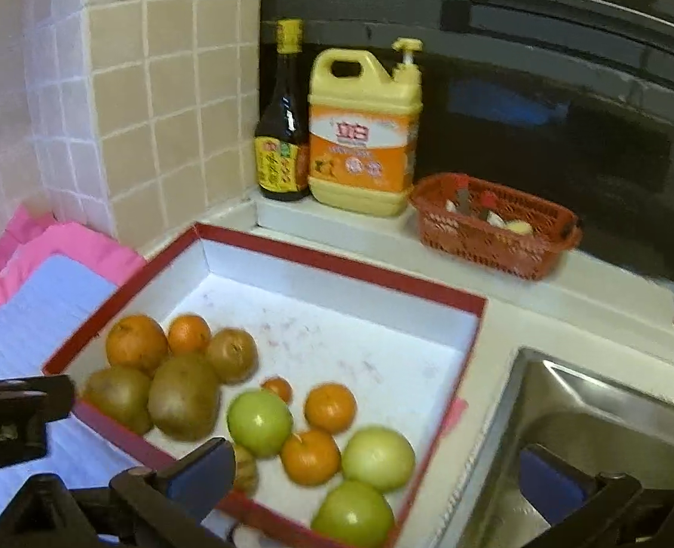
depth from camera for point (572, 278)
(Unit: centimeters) 51.2 cm
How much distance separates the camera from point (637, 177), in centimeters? 47.4 cm
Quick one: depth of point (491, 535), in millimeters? 297 mm
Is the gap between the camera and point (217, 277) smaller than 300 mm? nope
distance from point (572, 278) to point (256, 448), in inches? 17.1 in
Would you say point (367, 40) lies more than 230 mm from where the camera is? yep
